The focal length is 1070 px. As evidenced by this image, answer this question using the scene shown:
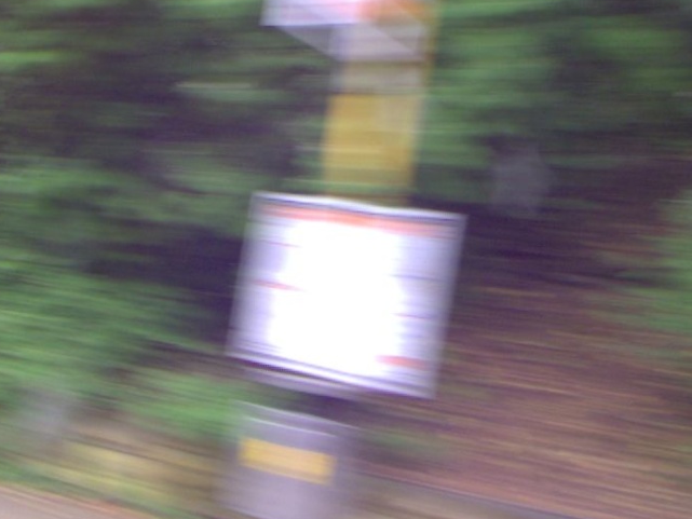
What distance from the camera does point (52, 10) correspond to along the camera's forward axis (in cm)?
595

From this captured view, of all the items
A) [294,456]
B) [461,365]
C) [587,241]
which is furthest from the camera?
[587,241]

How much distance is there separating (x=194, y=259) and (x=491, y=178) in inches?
93.6

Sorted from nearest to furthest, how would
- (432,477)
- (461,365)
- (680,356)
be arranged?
(432,477)
(680,356)
(461,365)

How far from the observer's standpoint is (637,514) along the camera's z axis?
5268 mm

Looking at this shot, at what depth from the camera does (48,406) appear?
22.0ft

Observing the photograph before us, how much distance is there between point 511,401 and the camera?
639 centimetres

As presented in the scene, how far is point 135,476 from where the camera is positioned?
634 centimetres

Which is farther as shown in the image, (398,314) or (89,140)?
(89,140)

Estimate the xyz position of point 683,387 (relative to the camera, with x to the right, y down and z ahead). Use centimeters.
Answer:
(196, 73, 627)

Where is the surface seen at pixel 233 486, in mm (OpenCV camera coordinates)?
(-643, 1243, 5991)

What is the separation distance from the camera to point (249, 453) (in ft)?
19.7

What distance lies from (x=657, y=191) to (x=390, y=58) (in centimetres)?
363

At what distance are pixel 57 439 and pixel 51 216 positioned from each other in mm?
1466

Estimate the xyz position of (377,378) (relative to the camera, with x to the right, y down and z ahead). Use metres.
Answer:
(0.15, 0.59, 5.41)

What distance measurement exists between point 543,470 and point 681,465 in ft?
2.32

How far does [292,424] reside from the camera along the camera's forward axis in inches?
221

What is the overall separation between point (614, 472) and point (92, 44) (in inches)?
147

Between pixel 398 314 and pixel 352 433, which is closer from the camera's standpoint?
pixel 398 314

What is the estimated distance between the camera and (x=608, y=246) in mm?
7512

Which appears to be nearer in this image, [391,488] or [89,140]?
[391,488]

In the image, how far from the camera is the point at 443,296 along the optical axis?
754 centimetres

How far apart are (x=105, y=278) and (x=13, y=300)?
27.9 inches
